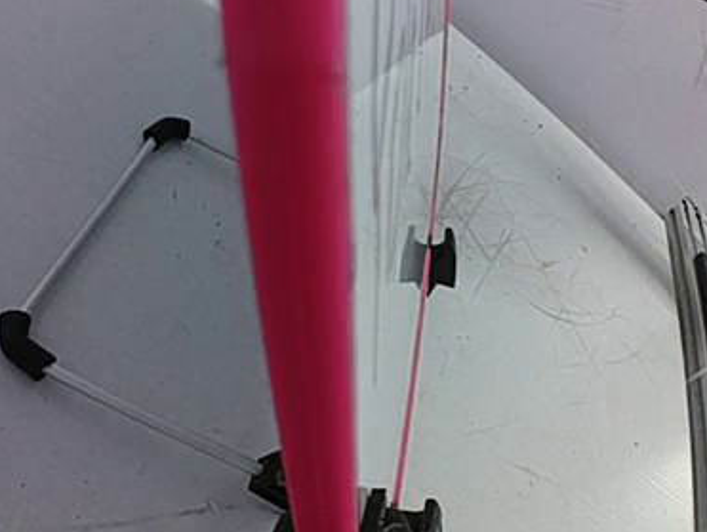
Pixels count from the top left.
From this vantage point, how far off is pixel (54,21) in mm?
Answer:
311
What's the depth to pixel (414,422) in mm?
Answer:
287
Of the two, pixel (616,227) and pixel (46,483), which one is farther back?
Answer:
pixel (616,227)
How far does pixel (433,426) lie from the point of view of this shot in mm?
Answer:
294
Checking: how far is pixel (80,416) from my camera right now in mm?
Answer:
204
From the viewpoint of this shot, is pixel (189,107) under 400 millimetres away? (Y/N)
Answer:
Y
